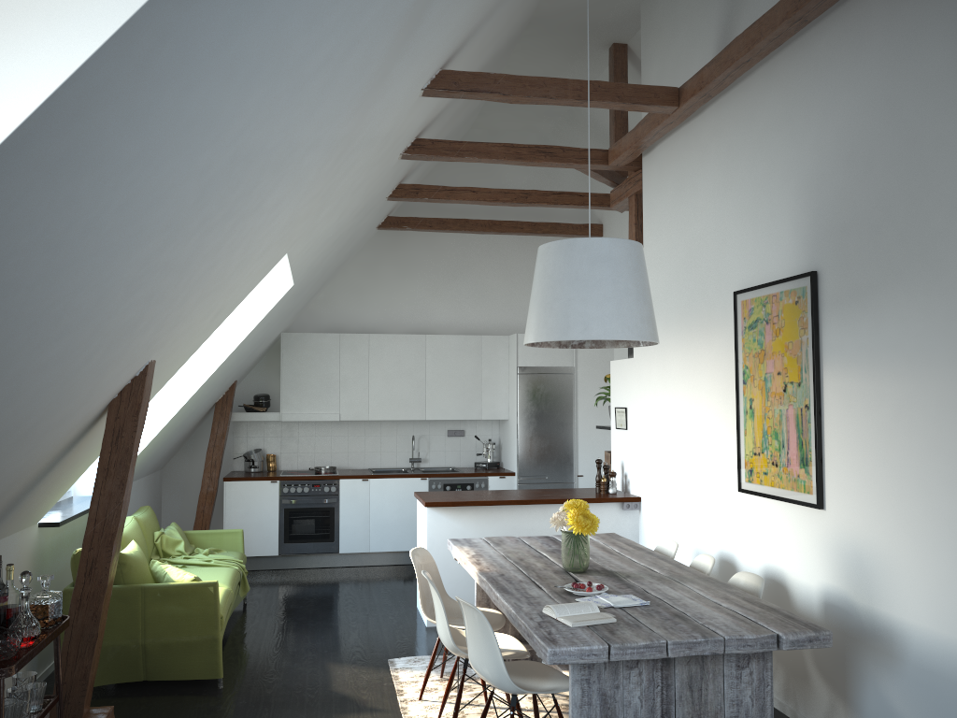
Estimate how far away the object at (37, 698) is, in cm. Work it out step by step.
Edge pixels: (35, 681), (35, 716)
Physical size ~ 14.2 cm
Size in pixels = 716 - 681 = 35 px
Focal length ~ 830 px
Depth = focal length * physical size / size in pixels = 830 * 14.2 / 35 = 336.7 cm
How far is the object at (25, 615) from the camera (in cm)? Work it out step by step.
Edge pixels: (20, 574), (33, 643)
Physical size ~ 27.3 cm
Size in pixels = sqrt((33 - 20)**2 + (643 - 574)**2) = 70 px
Depth = focal length * physical size / size in pixels = 830 * 27.3 / 70 = 323.7 cm
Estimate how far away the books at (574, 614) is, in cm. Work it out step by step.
Edge pixels: (543, 609), (616, 621)
Physical size ~ 30.1 cm
Size in pixels = sqrt((616 - 543)**2 + (621 - 609)**2) = 74 px
Depth = focal length * physical size / size in pixels = 830 * 30.1 / 74 = 337.6 cm
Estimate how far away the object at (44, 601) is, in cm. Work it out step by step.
Edge pixels: (46, 575), (46, 627)
Physical size ~ 22.0 cm
Size in pixels = 627 - 575 = 52 px
Depth = focal length * physical size / size in pixels = 830 * 22.0 / 52 = 351.2 cm
